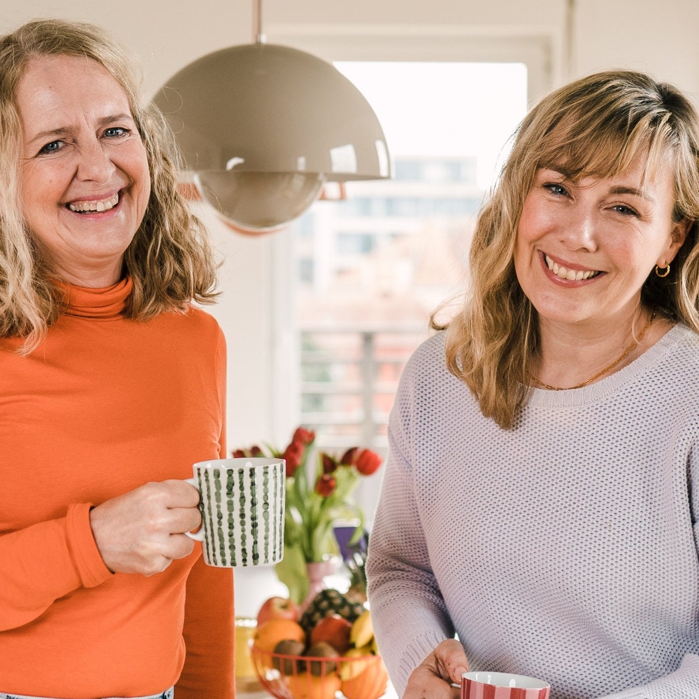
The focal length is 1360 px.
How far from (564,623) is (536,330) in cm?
32

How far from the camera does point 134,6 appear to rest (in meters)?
5.01

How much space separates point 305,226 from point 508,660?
4.07 metres

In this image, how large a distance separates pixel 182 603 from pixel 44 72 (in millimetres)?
547

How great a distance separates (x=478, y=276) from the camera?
1477 millimetres

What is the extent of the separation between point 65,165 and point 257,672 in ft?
3.38

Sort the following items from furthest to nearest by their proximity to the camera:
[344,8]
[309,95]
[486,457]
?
[344,8], [309,95], [486,457]

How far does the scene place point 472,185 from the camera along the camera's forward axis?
210 inches

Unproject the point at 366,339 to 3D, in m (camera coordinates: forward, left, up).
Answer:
(5.33, -0.07, 0.04)

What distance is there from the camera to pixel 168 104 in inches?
76.1

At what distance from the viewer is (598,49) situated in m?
5.11

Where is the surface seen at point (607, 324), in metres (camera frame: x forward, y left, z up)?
(1.41, -0.27, 0.02)

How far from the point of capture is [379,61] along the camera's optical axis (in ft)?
17.3

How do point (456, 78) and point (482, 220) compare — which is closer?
point (482, 220)

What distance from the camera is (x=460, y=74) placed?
17.4 feet

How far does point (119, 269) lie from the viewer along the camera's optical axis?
1.42 meters

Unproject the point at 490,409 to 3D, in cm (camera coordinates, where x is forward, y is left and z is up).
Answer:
(142, -15, -6)

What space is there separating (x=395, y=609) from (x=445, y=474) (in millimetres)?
169

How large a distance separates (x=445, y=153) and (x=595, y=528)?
4.11m

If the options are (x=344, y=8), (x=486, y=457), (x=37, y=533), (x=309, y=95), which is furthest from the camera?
(x=344, y=8)

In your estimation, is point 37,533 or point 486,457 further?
point 486,457

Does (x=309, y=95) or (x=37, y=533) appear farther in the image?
(x=309, y=95)

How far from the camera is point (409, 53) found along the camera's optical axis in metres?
5.25
